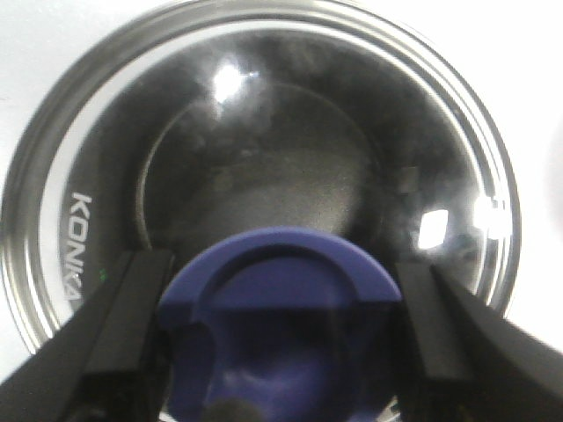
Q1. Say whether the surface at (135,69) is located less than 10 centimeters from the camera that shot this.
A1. Nope

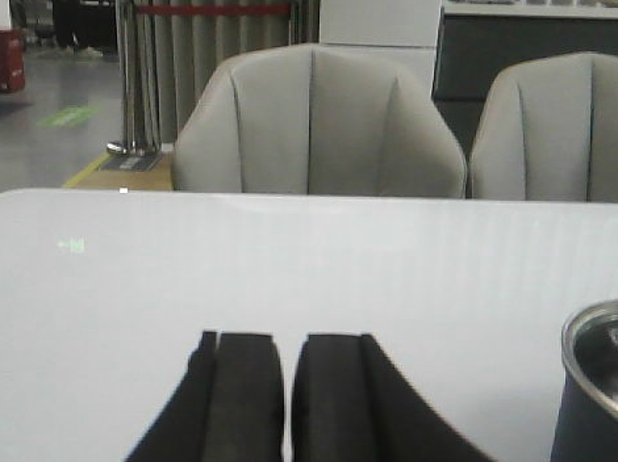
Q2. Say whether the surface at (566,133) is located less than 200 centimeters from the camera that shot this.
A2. Yep

